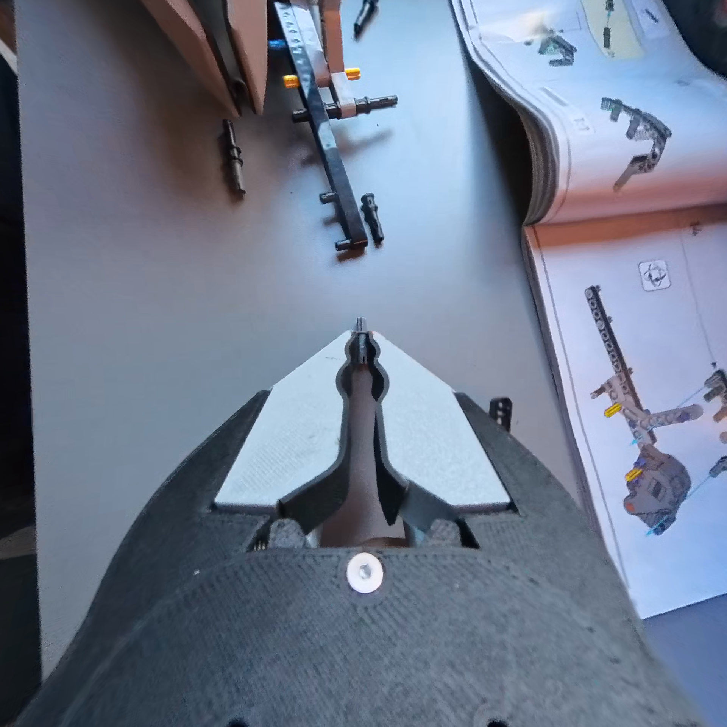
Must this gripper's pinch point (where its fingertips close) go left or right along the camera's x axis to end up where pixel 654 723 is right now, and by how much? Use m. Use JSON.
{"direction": "right", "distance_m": 0.035}

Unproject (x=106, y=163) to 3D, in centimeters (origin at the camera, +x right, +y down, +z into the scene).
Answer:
(-13.3, -10.4, 15.8)

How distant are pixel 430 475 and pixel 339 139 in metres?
0.180

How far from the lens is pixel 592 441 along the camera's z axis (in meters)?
0.154

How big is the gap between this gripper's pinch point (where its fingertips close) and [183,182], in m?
0.124

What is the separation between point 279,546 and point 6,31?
48.1 cm

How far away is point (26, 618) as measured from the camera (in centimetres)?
19.4

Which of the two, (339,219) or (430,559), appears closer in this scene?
(430,559)

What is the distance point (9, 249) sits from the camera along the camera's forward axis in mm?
179

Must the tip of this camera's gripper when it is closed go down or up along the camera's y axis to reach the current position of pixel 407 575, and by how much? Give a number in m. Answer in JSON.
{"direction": "down", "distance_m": 0.048}

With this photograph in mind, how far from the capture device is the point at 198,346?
150 millimetres

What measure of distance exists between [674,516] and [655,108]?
0.198 meters

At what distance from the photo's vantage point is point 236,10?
114mm

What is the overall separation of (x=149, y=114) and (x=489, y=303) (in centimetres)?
20.7

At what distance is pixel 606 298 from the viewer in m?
0.162

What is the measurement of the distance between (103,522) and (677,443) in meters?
0.280

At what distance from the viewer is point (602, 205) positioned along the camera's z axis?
146 mm

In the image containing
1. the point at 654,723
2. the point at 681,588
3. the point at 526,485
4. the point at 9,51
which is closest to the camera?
the point at 654,723

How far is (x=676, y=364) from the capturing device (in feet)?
0.528

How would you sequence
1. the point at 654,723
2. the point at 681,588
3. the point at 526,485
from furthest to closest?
1. the point at 681,588
2. the point at 526,485
3. the point at 654,723

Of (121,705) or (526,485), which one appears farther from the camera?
(526,485)

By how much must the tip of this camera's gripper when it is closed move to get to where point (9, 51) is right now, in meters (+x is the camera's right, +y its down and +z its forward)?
(-0.243, -0.201, 0.057)

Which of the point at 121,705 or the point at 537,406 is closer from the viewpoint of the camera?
the point at 121,705

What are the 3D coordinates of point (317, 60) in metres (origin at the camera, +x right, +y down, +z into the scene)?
(-0.022, -0.146, 0.147)

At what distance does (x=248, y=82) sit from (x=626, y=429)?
238 millimetres

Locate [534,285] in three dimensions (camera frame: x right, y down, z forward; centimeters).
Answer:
(9.1, -4.1, 16.2)

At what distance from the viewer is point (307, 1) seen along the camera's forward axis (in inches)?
6.06
